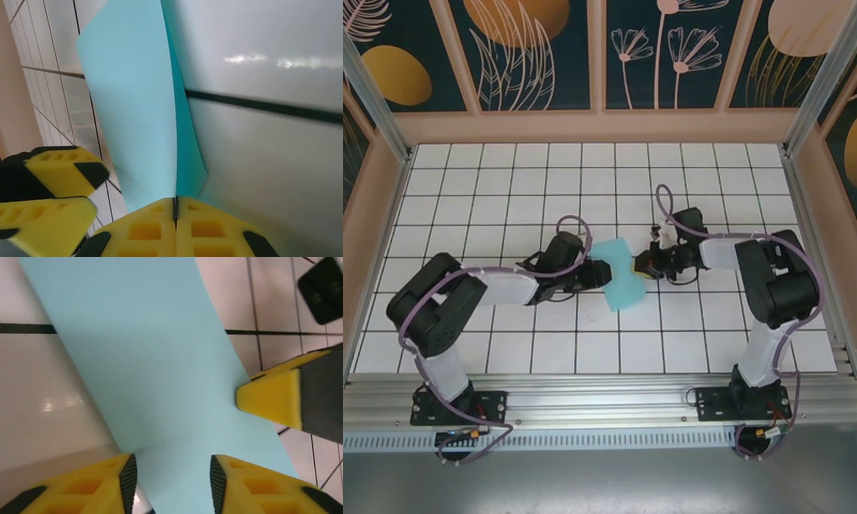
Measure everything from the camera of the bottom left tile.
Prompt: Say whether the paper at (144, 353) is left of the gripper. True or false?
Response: true

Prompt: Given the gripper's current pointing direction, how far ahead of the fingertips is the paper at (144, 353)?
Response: About 4.2 centimeters.

